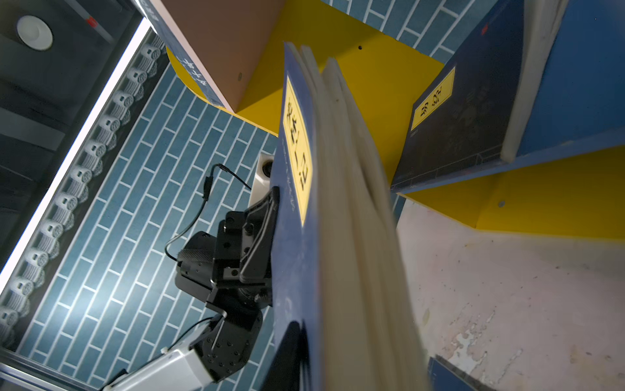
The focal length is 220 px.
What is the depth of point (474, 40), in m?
0.207
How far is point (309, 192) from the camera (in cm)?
9.1
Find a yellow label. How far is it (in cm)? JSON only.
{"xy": [441, 93], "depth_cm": 24.8}
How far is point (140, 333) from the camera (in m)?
0.600
